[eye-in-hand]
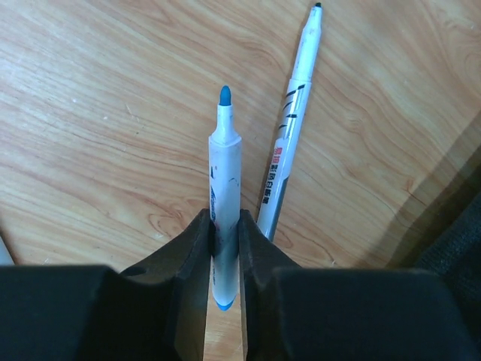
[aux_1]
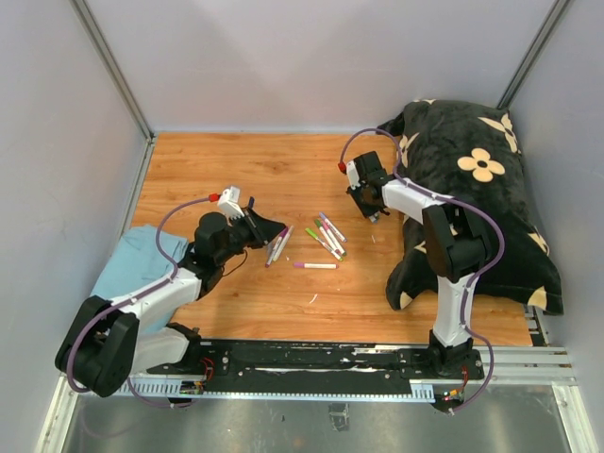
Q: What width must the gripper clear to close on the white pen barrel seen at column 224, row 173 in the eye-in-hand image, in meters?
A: 0.012 metres.
